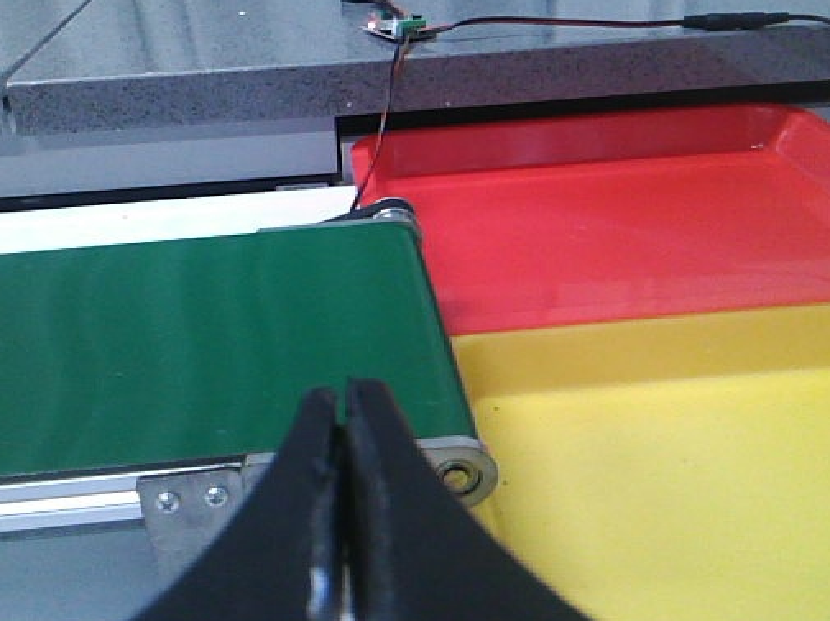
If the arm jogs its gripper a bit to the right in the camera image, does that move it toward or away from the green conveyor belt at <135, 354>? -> away from
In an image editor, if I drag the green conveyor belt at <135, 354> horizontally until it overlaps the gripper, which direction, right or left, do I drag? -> right
